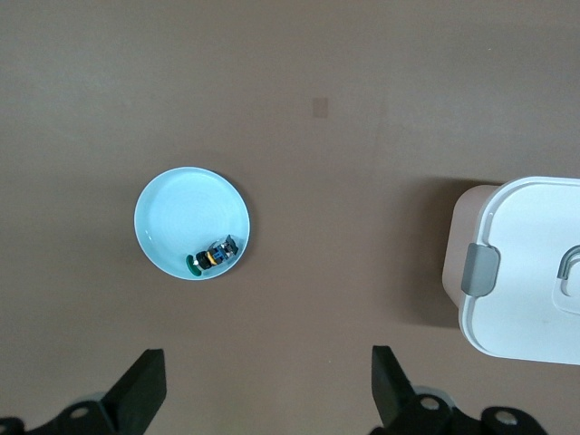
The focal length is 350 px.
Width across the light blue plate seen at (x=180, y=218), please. I'd estimate 0.185 metres.
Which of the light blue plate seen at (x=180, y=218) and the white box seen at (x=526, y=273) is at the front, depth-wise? The white box is in front.
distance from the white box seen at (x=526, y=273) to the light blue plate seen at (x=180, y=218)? 0.496 metres or so.
